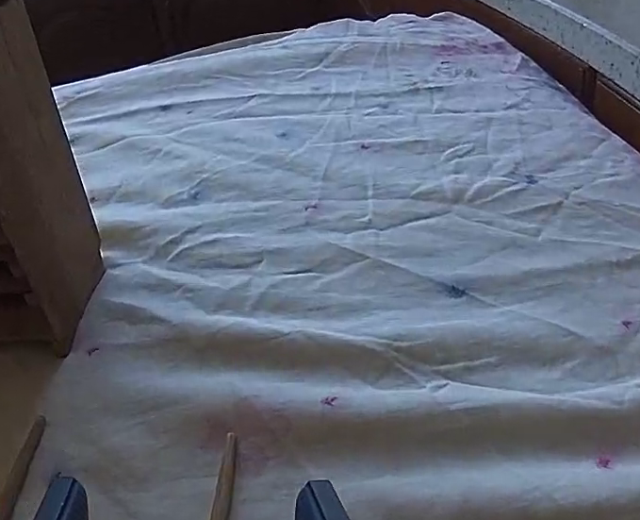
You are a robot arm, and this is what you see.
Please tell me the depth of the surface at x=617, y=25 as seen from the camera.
About 35.4 cm.
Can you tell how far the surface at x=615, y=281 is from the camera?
About 22.9 cm.
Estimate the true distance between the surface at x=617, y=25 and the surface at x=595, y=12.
About 3.1 cm.
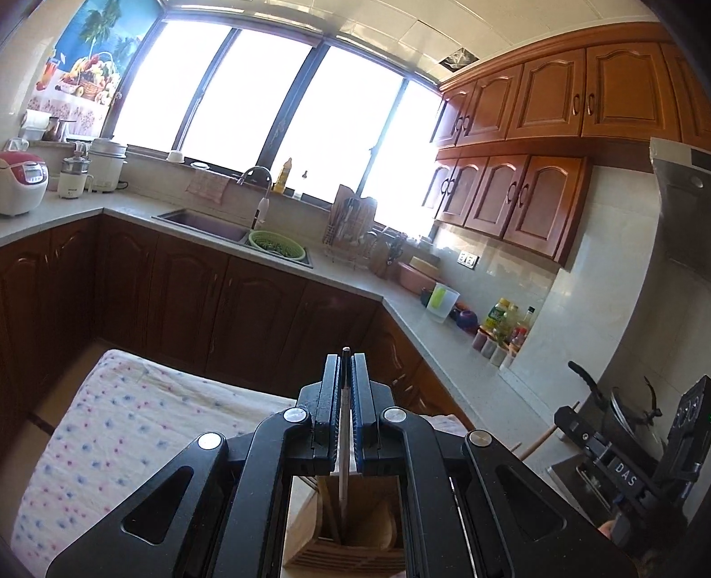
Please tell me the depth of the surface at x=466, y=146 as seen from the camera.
About 126.7 cm.
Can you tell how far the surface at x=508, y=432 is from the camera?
About 54.8 cm.
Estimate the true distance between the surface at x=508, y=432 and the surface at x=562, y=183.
About 87.2 cm.
